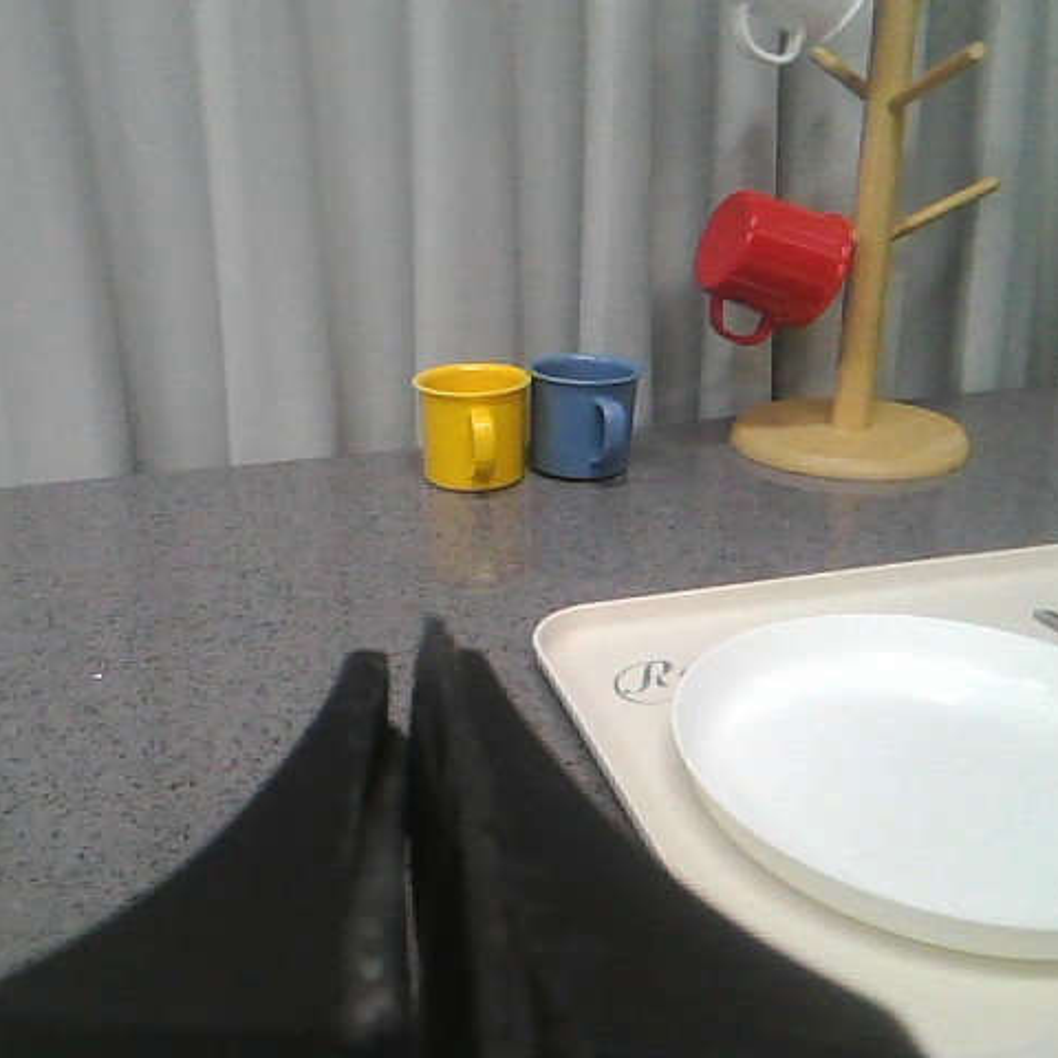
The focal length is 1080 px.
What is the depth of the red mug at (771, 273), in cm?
68.1
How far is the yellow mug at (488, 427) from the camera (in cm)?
69.2
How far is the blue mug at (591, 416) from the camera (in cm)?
72.0
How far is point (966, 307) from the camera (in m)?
0.835
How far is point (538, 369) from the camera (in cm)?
73.2
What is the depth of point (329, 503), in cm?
68.8
